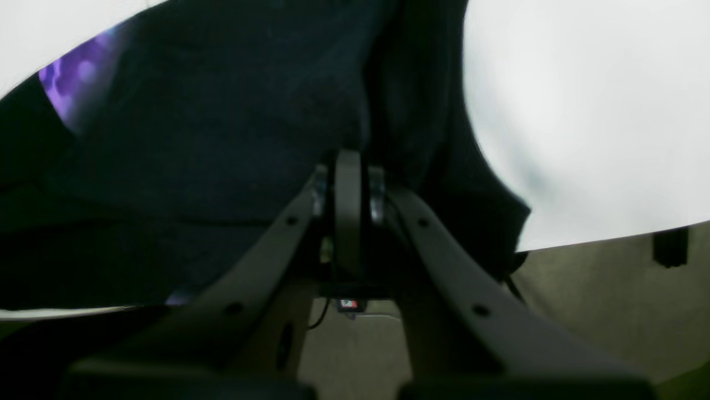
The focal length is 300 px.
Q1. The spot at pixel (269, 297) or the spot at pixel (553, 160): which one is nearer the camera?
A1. The spot at pixel (269, 297).

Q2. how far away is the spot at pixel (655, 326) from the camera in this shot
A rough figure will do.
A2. 90 cm.

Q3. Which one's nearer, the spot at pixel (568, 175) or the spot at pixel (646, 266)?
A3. The spot at pixel (568, 175).

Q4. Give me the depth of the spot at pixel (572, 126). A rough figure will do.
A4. 17 cm.

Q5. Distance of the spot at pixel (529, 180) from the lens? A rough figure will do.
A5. 18 cm.

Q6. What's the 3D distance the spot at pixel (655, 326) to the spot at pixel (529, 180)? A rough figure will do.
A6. 114 cm.

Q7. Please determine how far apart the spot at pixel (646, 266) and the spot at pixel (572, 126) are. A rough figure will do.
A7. 101 cm.

